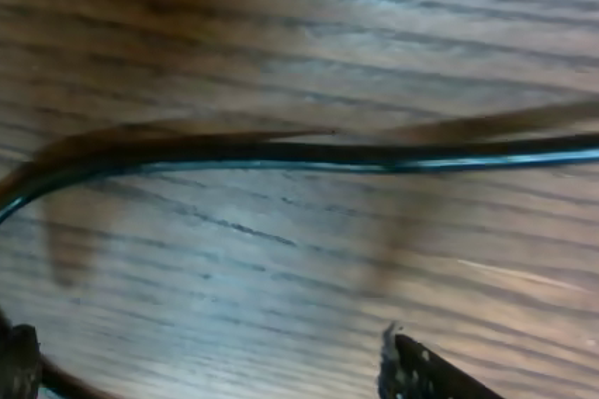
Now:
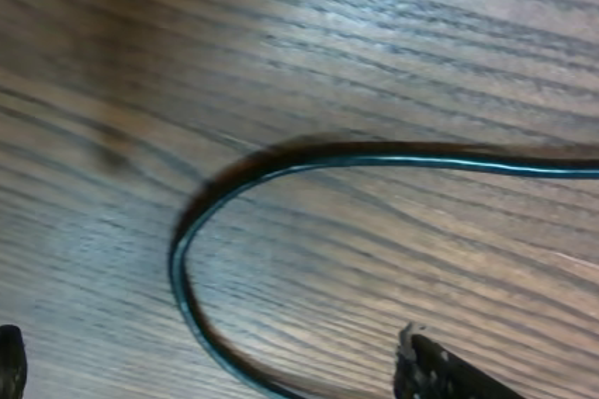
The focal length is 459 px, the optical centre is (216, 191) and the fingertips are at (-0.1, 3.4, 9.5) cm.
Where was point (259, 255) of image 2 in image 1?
[70, 285]
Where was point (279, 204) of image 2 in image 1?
[72, 223]
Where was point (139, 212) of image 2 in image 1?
out of view
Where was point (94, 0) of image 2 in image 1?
out of view
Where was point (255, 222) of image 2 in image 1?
[50, 247]
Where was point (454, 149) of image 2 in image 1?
[283, 139]
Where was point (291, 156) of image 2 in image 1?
[63, 164]
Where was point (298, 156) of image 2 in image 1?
[73, 163]
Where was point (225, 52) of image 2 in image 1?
out of view
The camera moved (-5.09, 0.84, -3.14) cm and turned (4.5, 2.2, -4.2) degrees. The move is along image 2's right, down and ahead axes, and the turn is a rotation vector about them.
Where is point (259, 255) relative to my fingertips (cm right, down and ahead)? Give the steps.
Same point in image 1: (70, 285)
Lens distortion: small
With the camera's turn undone = (70, 285) rotated by (-4.5, -2.2, 4.2) degrees = (39, 313)
Shift in x = 39 - 259 = -220 px
Pixels from centre = 39 - 216 = -177 px
Depth = (focal length × move right - pixels from centre × move ahead) / shift = (459 × (-5.09) - (-177) × (-3.14)) / (-220) = (-2336.31 - 555.78) / (-220) = -2892.09 / (-220) = 13.1 cm
Right of the camera = (x - centre x) × depth / focal length = (259 - 216) × 13.1 / 459 = 1.2 cm
Down from the camera = (y - centre y) × depth / focal length = (255 - 191) × 13.1 / 459 = 1.8 cm
From the fingertips = (right, down, depth) - fingertips = (1.2, 1.8, 13.1) - (-0.1, 3.4, 9.5) = (1.3, -1.6, 3.6) cm
Is that point where the fingertips would close? no
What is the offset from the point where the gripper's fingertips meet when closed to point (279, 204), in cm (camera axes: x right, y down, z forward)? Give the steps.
Same point in image 1: (72, 223)
Lens distortion: small
With the camera's turn undone = (72, 223) rotated by (-4.5, -2.2, 4.2) degrees = (48, 249)
Shift in x = 48 - 279 = -231 px
Pixels from centre = 48 - 216 = -168 px
Depth = (focal length × move right - pixels from centre × move ahead) / shift = (459 × (-5.09) - (-168) × (-3.14)) / (-231) = (-2336.31 - 527.52) / (-231) = -2863.83 / (-231) = 12.4 cm
Right of the camera = (x - centre x) × depth / focal length = (279 - 216) × 12.4 / 459 = 1.7 cm
Down from the camera = (y - centre y) × depth / focal length = (204 - 191) × 12.4 / 459 = 0.4 cm
From the fingertips = (right, down, depth) - fingertips = (1.7, 0.4, 12.4) - (-0.1, 3.4, 9.5) = (1.8, -3.0, 2.9) cm
Is that point where the fingertips would close? no
